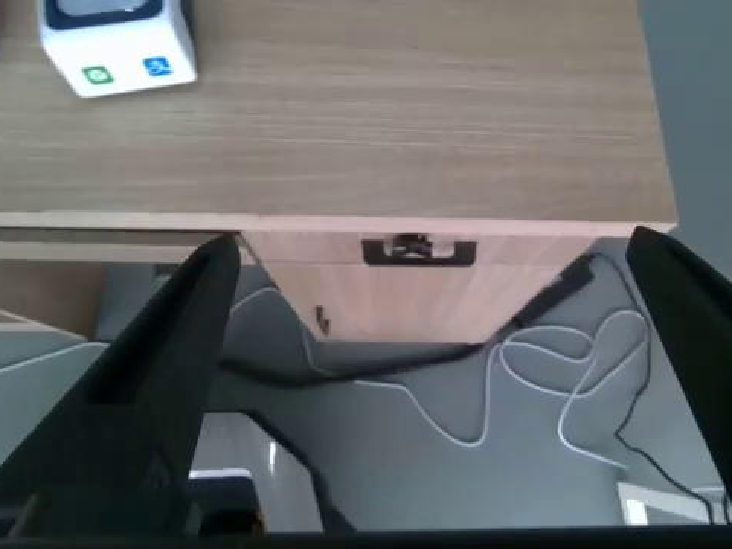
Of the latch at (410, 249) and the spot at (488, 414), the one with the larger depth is the spot at (488, 414).
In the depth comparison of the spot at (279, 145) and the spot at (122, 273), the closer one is the spot at (279, 145).
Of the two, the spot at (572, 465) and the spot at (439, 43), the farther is the spot at (572, 465).
